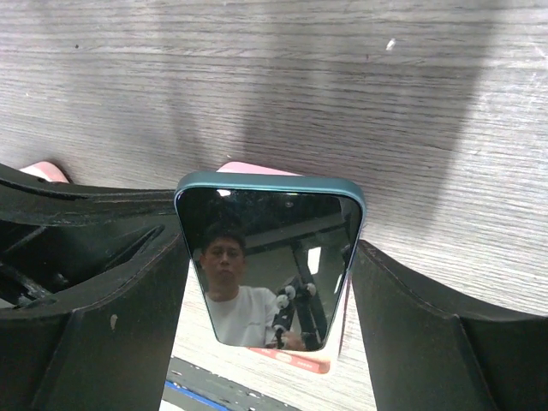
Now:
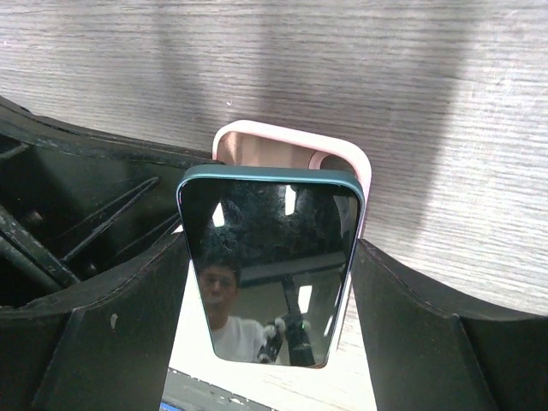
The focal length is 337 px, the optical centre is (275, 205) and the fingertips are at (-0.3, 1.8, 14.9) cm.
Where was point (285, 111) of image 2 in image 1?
[280, 166]
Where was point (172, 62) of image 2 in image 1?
[175, 118]
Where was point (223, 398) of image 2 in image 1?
[241, 392]
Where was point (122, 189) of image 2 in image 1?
[131, 240]
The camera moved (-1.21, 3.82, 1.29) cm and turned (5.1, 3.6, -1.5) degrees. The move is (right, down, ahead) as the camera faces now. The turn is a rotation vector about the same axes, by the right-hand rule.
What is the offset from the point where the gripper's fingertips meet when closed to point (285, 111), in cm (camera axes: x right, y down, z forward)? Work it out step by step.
In image 1: (280, 166)
Lens distortion: small
With the camera's turn undone = (280, 166) rotated by (-5.1, -3.6, 1.5) degrees = (259, 196)
Disparity in y = 196 − 111 = 85 px
Pixels from centre = 196 − 205 = -9 px
Depth = (focal length × move down − pixels from centre × move ahead) ÷ disparity = (337 × 3.82 − (-9) × 1.29) ÷ 85 = (1287.34 − (-11.61)) ÷ 85 = 1298.95 ÷ 85 = 15.3 cm
Right of the camera = (x − centre x) × depth ÷ focal length = (285 − 275) × 15.3 ÷ 337 = 0.5 cm
Down from the camera = (y − centre y) × depth ÷ focal length = (111 − 205) × 15.3 ÷ 337 = -4.3 cm
From the fingertips = (right, down, depth) − fingertips = (0.5, -4.3, 15.3) − (-0.3, 1.8, 14.9) = (0.8, -6.1, 0.4) cm
Between the fingers? no
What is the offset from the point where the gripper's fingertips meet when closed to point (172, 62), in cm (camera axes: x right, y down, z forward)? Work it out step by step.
In image 1: (175, 118)
Lens distortion: small
With the camera's turn undone = (175, 118) rotated by (-5.1, -3.6, 1.5) degrees = (156, 145)
Disparity in y = 145 − 62 = 83 px
Pixels from centre = 145 − 205 = -60 px
Depth = (focal length × move down − pixels from centre × move ahead) ÷ disparity = (337 × 3.82 − (-60) × 1.29) ÷ 83 = (1287.34 − (-77.4)) ÷ 83 = 1364.74 ÷ 83 = 16.4 cm
Right of the camera = (x − centre x) × depth ÷ focal length = (172 − 275) × 16.4 ÷ 337 = -5.0 cm
Down from the camera = (y − centre y) × depth ÷ focal length = (62 − 205) × 16.4 ÷ 337 = -7.0 cm
From the fingertips = (right, down, depth) − fingertips = (-5.0, -7.0, 16.4) − (-0.3, 1.8, 14.9) = (-4.7, -8.8, 1.5) cm
Between the fingers? no
